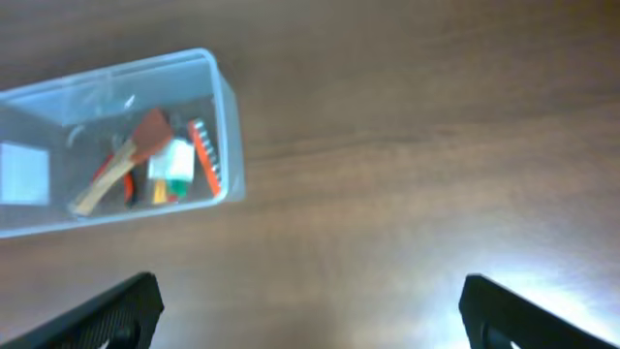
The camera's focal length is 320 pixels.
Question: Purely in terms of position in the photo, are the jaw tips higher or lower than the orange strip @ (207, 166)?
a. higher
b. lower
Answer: b

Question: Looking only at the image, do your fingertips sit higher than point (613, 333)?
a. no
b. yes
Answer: b

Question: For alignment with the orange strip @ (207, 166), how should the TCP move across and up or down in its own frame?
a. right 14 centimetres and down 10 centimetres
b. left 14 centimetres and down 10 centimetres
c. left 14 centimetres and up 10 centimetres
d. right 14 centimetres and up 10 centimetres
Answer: b

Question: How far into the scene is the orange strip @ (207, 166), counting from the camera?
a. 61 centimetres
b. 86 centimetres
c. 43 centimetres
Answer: c

